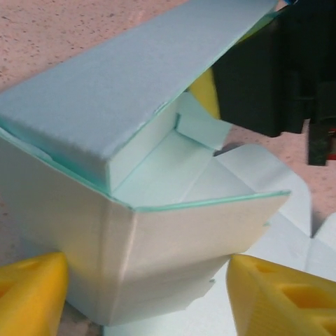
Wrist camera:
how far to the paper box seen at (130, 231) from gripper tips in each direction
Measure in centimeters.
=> 0 cm to the left, 3 cm up and 2 cm back to get there.
